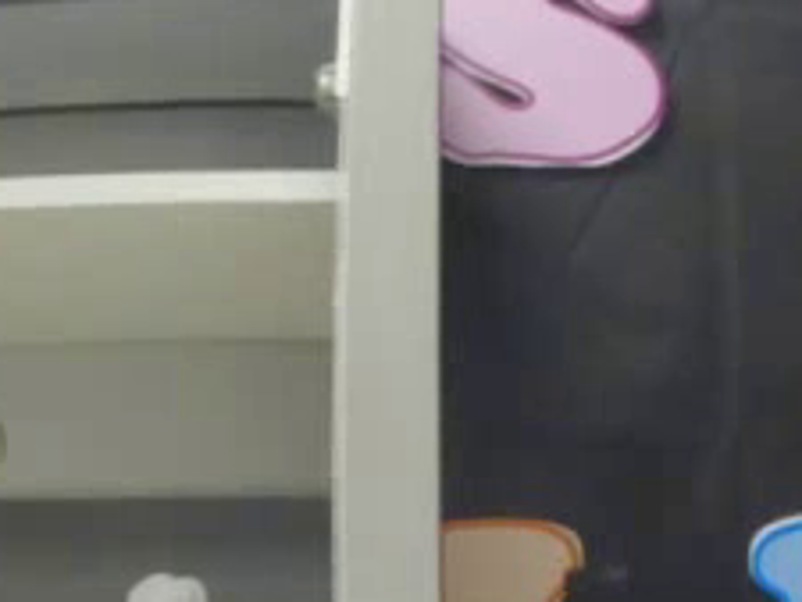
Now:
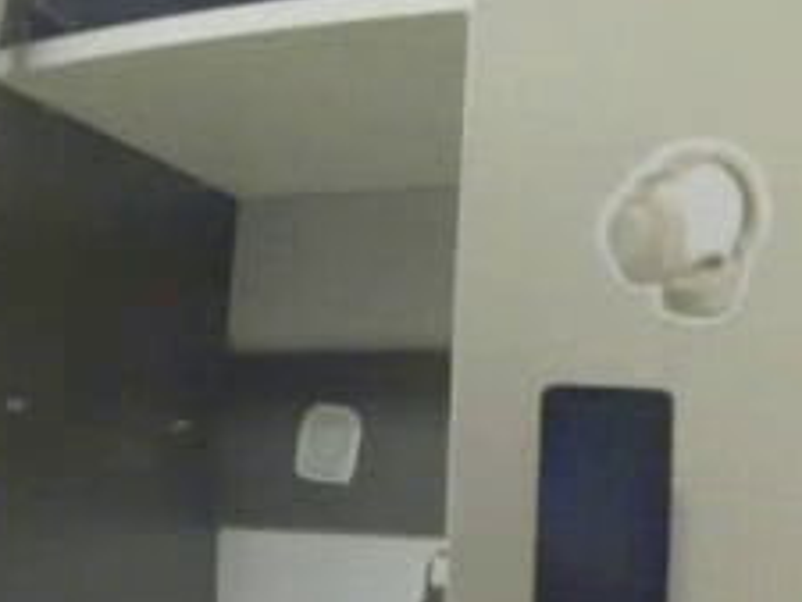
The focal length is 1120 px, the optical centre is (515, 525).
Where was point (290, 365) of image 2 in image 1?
out of view
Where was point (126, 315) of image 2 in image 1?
out of view
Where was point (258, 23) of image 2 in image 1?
out of view
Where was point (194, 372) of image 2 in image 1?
out of view
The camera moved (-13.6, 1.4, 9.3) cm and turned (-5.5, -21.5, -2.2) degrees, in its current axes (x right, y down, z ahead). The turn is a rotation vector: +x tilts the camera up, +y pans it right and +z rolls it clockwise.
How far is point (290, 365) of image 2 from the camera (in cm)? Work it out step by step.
In image 1: out of view, so can't triangulate
Depth by eye ≈ 65.3 cm
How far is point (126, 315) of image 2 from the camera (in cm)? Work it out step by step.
In image 1: out of view, so can't triangulate
Depth by eye ≈ 54.3 cm
